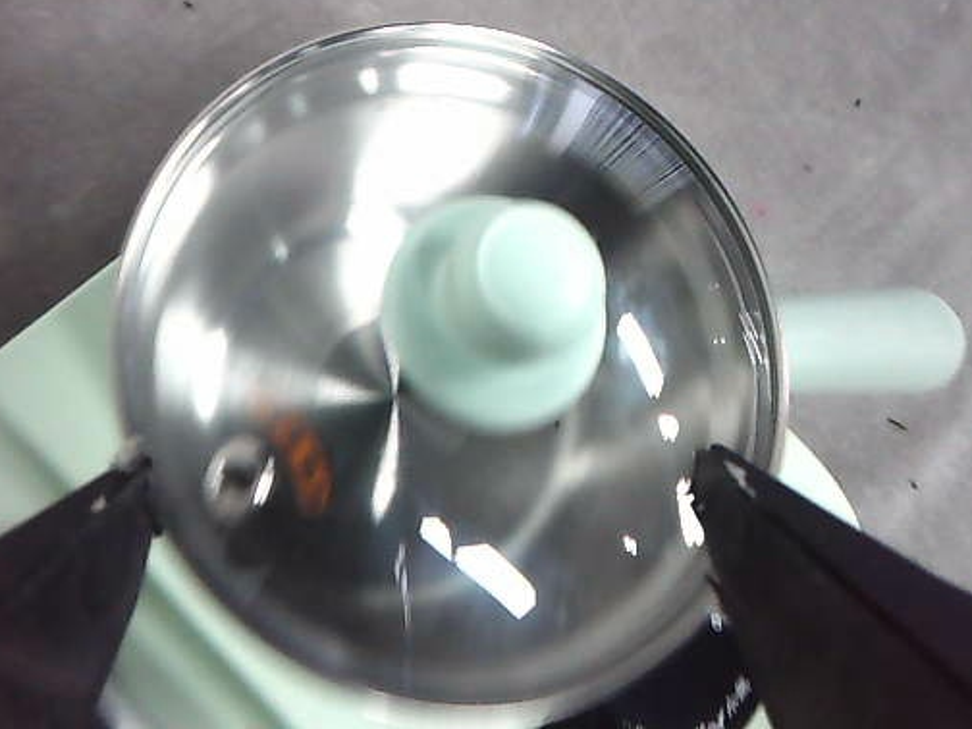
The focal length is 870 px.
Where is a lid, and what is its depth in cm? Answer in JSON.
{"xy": [348, 517], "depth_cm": 19.4}
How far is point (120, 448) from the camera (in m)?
0.178
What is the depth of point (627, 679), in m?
0.184
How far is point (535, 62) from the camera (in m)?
0.228
